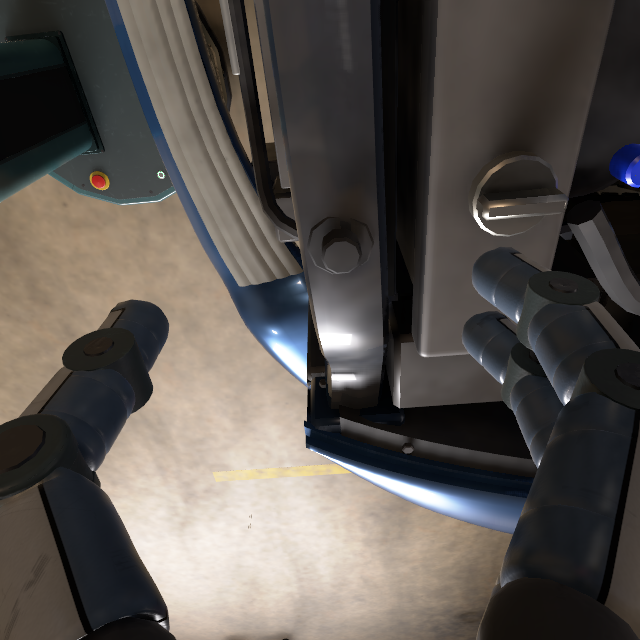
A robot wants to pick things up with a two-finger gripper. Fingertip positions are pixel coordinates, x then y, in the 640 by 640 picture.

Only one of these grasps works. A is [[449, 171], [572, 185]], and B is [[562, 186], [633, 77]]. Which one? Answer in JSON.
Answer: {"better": "A", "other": "finger_hits_object"}

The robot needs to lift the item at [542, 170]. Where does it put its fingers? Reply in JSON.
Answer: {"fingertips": [[463, 233], [555, 142]]}

